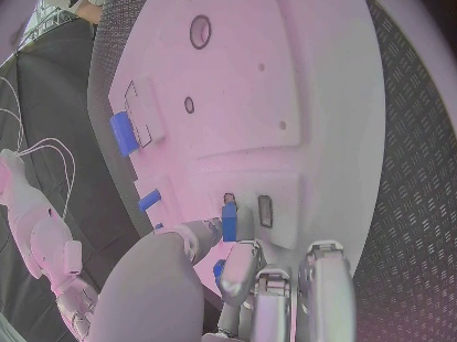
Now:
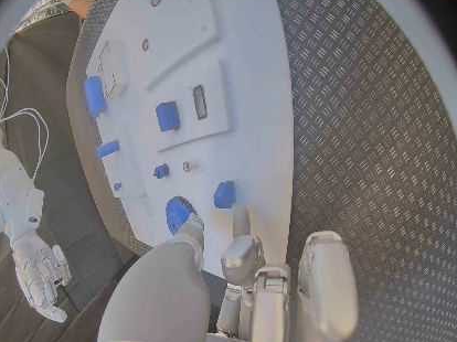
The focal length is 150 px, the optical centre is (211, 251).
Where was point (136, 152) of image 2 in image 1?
[180, 205]
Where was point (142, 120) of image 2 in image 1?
[189, 183]
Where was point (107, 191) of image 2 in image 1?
[143, 214]
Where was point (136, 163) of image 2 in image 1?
[180, 215]
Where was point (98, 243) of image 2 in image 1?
[131, 244]
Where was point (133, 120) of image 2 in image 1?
[176, 177]
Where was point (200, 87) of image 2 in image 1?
[269, 197]
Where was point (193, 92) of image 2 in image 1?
[260, 197]
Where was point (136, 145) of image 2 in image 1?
[180, 200]
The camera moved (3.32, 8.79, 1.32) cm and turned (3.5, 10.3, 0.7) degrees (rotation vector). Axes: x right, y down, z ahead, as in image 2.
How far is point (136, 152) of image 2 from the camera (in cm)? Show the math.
In image 1: (180, 205)
Lens distortion: too large to triangulate
Depth ≈ 21.0 cm
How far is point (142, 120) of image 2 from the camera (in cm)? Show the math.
In image 1: (189, 183)
Lens distortion: too large to triangulate
Depth ≈ 16.5 cm
